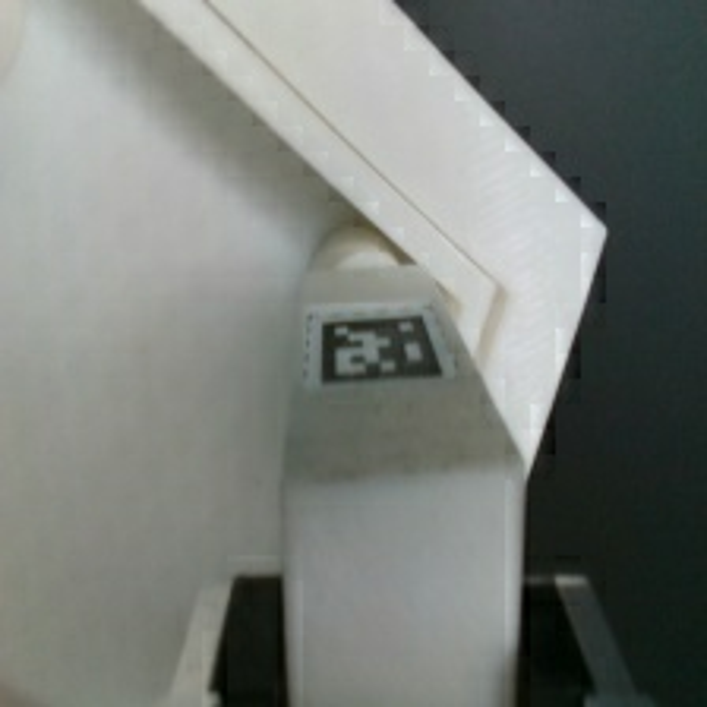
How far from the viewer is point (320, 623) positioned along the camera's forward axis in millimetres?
65

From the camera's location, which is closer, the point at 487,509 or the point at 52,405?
the point at 487,509

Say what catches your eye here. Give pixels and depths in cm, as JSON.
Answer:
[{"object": "leg", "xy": [392, 475], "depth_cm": 6.4}, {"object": "slab", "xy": [190, 285], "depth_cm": 14.5}]

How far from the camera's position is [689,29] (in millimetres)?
154

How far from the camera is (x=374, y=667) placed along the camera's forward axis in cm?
6.7

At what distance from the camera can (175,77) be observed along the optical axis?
13.6 cm

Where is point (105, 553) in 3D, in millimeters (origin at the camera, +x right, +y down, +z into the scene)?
(-77, 35, 153)

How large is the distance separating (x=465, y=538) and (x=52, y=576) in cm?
13.8

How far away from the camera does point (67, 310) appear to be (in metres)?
0.141

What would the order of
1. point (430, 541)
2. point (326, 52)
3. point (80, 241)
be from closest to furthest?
point (430, 541) < point (326, 52) < point (80, 241)

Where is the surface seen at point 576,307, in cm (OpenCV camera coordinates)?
(5.7, -0.6, 13.0)

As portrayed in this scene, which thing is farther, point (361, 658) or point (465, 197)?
point (465, 197)

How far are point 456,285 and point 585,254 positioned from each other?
0.112 ft

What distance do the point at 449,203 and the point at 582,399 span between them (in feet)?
0.248

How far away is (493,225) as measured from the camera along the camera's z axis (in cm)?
12.4

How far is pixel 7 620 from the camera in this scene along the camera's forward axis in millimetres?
150

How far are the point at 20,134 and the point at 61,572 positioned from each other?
2.85 inches

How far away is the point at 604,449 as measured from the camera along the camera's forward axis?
172 mm
